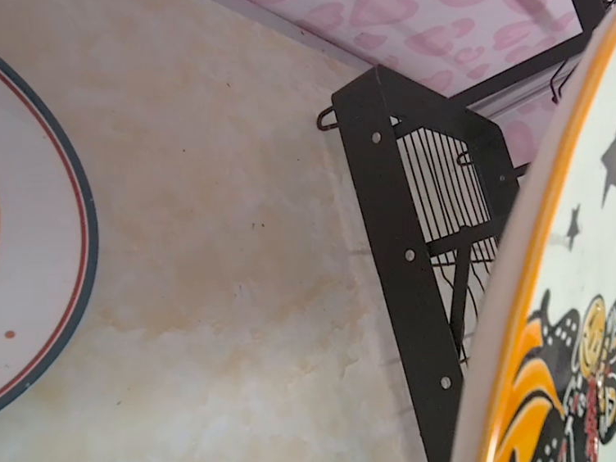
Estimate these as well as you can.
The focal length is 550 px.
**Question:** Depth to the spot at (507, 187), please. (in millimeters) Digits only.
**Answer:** 648

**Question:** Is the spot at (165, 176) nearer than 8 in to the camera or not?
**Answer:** nope

